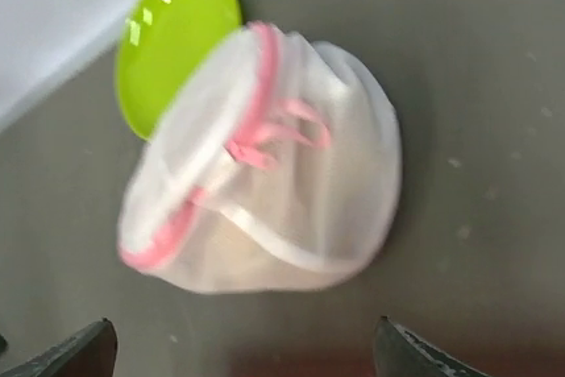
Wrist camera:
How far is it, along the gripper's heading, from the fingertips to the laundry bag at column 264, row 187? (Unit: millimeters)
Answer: About 123 millimeters along the axis.
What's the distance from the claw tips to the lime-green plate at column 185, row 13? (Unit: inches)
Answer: Looks like 14.8 inches.
